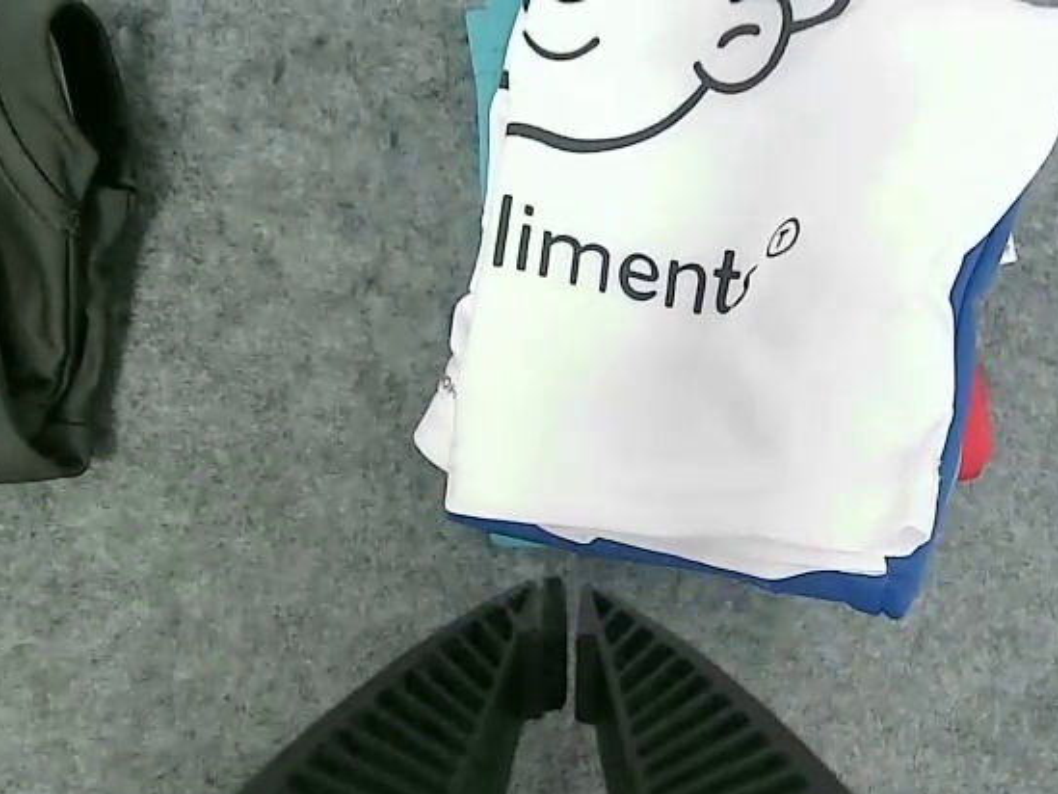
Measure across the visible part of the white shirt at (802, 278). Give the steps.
Actual size ~ 13.4 cm
Edge pixels: (482, 216), (978, 313)
Size in the image = sqrt((978 - 482)**2 + (313 - 216)**2) = 505 px
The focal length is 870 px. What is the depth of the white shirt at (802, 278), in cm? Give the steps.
Distance from the camera = focal length * actual size / size in the image = 870 * 13.4 / 505 = 23.1 cm
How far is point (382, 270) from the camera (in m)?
0.273
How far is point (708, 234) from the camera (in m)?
0.232
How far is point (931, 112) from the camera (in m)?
0.219
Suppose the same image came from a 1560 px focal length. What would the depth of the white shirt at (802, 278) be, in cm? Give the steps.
Distance from the camera = focal length * actual size / size in the image = 1560 * 13.4 / 505 = 41.4 cm
